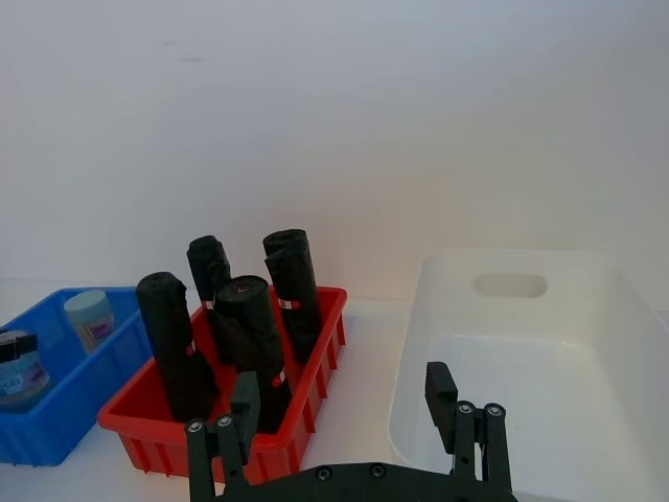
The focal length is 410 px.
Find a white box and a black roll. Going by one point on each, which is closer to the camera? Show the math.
White box: at (541, 334), depth: about 47.4 cm
Black roll: at (286, 246), depth: about 42.5 cm
Compare the depths: 42.5 < 47.4
Closer: black roll
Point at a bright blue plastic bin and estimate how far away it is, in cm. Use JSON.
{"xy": [40, 436], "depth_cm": 37.5}
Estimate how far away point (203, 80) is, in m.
0.54
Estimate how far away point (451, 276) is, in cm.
48.2
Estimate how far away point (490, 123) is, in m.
0.48
